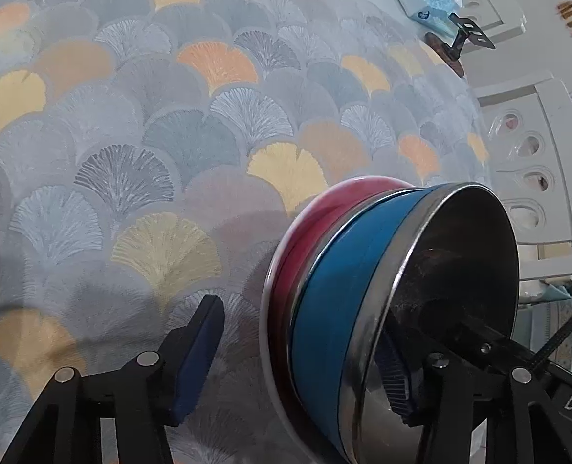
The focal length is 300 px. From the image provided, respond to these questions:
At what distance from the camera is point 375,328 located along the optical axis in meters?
0.064

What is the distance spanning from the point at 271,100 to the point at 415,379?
183mm

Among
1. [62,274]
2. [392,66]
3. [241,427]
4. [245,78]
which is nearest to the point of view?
[62,274]

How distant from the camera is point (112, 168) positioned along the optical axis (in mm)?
137

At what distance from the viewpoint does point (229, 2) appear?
0.626 feet

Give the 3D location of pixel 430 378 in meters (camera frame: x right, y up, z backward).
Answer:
(0.040, -0.041, -0.069)

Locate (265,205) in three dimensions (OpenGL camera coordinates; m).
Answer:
(-0.012, 0.015, -0.174)

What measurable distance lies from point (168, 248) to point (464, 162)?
1.035 ft

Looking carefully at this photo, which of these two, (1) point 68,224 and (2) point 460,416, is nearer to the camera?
(2) point 460,416

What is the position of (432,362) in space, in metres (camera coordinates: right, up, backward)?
(0.041, -0.037, -0.072)

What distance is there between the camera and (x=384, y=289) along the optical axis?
0.214 ft

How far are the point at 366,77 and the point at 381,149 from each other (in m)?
0.075

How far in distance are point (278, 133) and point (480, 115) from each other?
1.169 ft

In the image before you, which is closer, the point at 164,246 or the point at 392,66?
the point at 164,246

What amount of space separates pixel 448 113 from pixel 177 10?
0.308 metres

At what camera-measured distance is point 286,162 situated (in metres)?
0.187

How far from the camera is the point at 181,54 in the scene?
16.5 centimetres

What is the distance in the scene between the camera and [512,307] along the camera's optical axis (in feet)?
0.394

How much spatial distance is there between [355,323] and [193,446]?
13.0 centimetres

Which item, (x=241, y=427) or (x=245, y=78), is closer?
(x=241, y=427)

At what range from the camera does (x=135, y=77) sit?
5.88 inches

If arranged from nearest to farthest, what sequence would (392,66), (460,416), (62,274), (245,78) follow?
(460,416), (62,274), (245,78), (392,66)

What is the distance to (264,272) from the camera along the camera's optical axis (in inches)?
6.57
